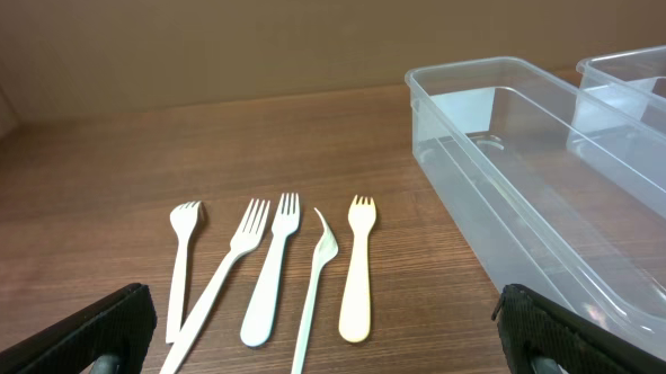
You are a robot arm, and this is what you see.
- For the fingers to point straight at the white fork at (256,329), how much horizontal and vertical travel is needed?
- 0.052 metres to the left, 0.147 metres down.
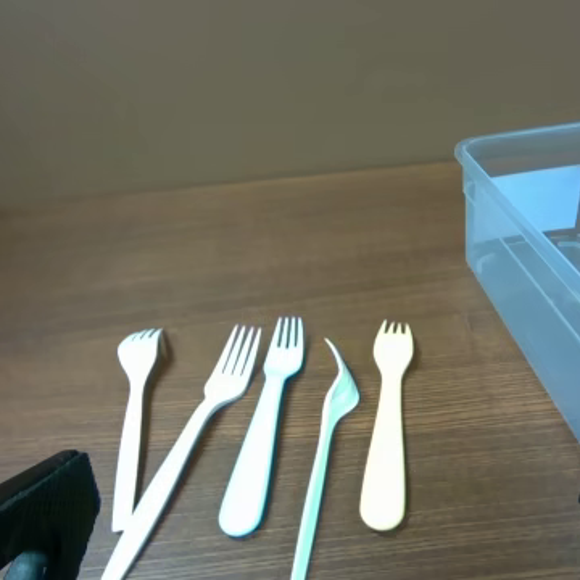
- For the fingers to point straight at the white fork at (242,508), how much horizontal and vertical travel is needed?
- 0.052 metres to the left, 0.144 metres down.
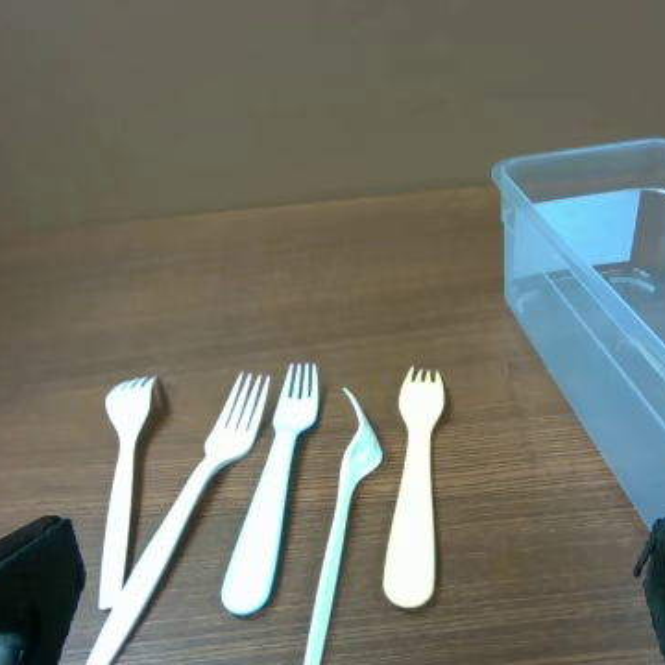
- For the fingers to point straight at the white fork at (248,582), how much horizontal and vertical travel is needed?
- 0.052 metres to the left, 0.144 metres down.
